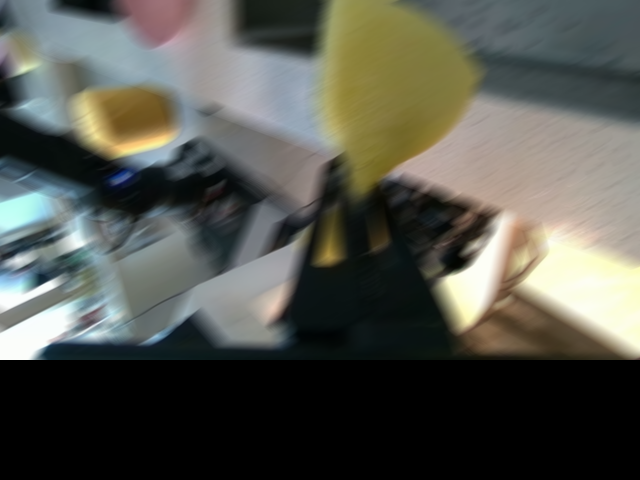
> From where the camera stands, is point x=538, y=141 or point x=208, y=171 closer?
point x=538, y=141
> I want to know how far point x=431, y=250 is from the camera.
37.5 in
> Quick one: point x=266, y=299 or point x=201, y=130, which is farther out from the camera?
point x=201, y=130
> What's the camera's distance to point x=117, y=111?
76.8 in
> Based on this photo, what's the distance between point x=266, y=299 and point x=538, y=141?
11.2 in
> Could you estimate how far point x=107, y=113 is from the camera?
74.9 in
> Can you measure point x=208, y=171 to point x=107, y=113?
68.3 in
